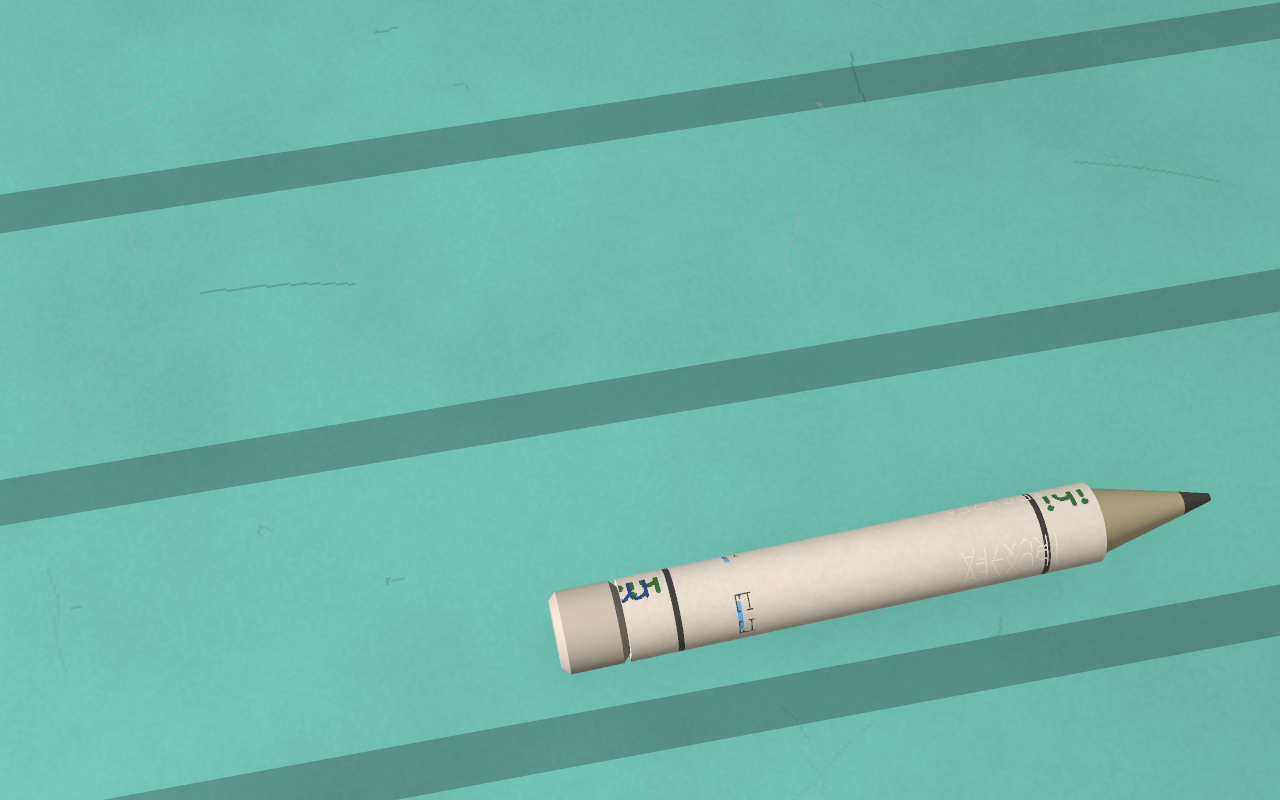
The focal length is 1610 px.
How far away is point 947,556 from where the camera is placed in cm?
20.8

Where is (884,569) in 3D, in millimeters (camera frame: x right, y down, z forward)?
(32, 22, 207)

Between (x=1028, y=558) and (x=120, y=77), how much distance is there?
155mm

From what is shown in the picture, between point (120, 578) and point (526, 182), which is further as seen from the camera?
point (526, 182)

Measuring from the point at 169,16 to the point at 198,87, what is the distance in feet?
0.05

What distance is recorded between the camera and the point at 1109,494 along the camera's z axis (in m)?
0.21

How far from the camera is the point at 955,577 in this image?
0.686ft

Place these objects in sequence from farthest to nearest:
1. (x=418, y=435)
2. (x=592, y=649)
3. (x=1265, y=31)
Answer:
(x=1265, y=31) → (x=418, y=435) → (x=592, y=649)

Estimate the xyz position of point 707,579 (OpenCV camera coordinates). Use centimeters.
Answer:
(0.9, 2.3, 20.6)

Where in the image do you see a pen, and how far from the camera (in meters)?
(851,572), 0.207 meters

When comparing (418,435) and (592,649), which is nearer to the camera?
(592,649)

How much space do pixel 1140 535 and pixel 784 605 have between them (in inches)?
1.97

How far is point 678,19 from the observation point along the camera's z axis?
256mm

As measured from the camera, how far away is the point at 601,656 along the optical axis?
8.07 inches

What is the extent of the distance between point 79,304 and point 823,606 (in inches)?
4.57

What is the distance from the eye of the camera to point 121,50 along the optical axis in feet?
0.83

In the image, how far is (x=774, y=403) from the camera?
0.23 m

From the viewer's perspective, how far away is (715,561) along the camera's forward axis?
0.686 feet
